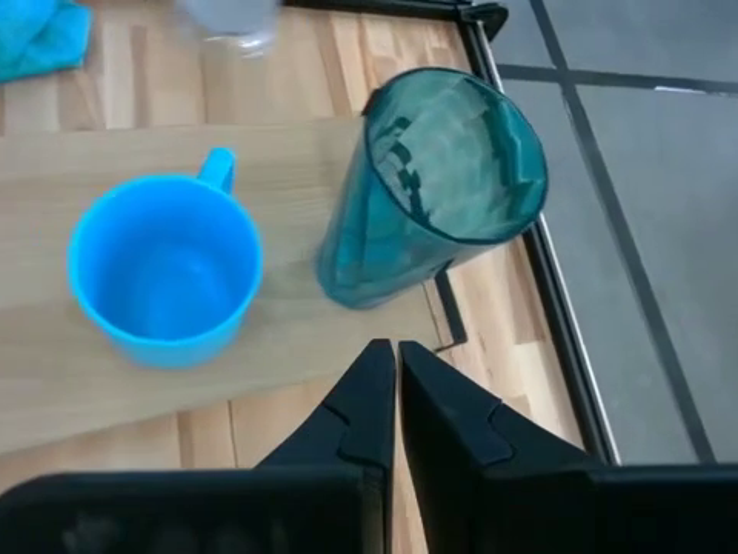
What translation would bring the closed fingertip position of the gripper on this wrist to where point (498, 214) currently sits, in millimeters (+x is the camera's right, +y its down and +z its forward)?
(54, -48, 134)

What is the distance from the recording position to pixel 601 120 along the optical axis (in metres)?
2.03

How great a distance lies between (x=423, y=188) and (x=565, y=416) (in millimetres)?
378

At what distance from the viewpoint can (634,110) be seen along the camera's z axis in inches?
83.22

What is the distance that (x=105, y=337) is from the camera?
0.960 ft

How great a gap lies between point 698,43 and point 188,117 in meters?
2.77

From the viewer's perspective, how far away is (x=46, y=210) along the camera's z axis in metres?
0.31

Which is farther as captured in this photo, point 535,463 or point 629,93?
point 629,93

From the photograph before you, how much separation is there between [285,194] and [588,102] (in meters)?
2.04

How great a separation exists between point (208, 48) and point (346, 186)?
0.41 m

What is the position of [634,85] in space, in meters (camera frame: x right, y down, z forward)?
(1.139, -0.823, 2.163)

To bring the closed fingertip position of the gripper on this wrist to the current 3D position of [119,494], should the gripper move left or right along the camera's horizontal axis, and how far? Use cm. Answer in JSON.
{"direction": "left", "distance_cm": 2.6}

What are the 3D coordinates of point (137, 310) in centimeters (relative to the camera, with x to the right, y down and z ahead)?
(-14.0, 2.0, 29.9)

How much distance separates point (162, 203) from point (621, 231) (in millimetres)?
1917

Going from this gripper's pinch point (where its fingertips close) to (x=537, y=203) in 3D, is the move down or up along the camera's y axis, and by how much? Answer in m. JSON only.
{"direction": "up", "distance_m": 0.051}

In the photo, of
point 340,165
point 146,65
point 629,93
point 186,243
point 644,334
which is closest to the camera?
point 186,243

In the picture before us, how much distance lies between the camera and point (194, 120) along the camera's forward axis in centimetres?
52.0

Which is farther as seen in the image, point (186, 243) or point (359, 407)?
point (186, 243)

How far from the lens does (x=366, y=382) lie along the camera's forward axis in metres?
0.08

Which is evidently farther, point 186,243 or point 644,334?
point 644,334

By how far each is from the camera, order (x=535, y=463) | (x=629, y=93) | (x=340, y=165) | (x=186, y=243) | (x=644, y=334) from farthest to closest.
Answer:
(x=629, y=93) > (x=644, y=334) > (x=340, y=165) > (x=186, y=243) > (x=535, y=463)

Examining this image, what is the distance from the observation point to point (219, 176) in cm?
26.3

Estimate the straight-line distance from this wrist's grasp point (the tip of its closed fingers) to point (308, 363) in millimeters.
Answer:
227

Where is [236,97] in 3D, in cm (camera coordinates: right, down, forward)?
(-14.6, -19.6, 54.5)

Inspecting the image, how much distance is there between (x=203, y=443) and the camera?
0.42 m

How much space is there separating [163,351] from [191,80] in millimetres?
402

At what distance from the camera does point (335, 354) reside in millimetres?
336
